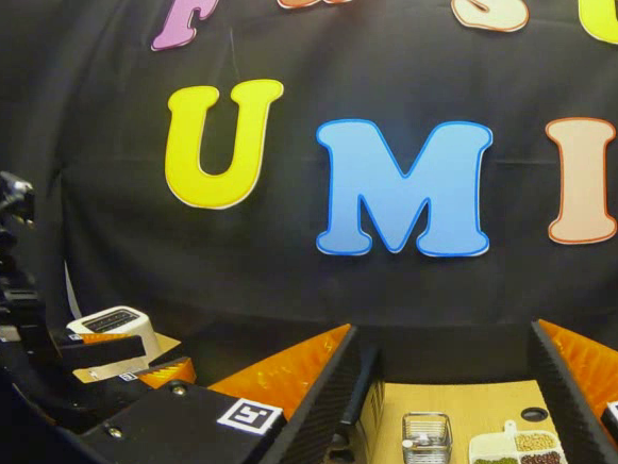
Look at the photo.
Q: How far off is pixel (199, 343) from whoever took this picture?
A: 81.5 centimetres
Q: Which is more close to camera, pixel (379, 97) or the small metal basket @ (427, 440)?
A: the small metal basket @ (427, 440)
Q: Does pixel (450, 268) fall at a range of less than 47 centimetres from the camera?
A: no
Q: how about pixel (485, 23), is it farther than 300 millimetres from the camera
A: yes
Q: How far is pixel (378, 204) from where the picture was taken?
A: 63.5 centimetres
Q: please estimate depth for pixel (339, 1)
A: 61.3 centimetres
